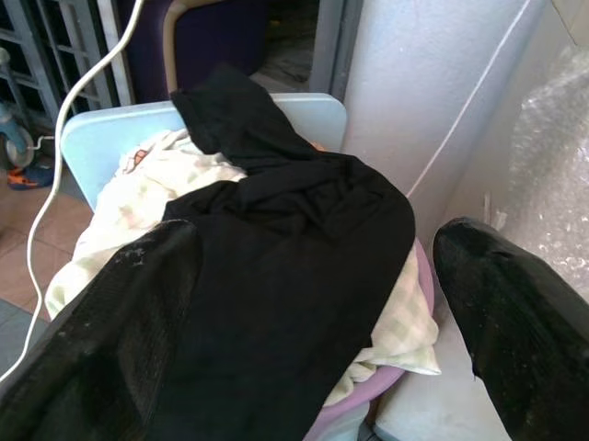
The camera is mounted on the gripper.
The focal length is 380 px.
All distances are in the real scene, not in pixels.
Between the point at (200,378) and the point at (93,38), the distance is 110.9cm.
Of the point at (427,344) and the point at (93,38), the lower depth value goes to the point at (427,344).
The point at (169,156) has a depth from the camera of 43.2cm.
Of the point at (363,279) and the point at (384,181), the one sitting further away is the point at (384,181).
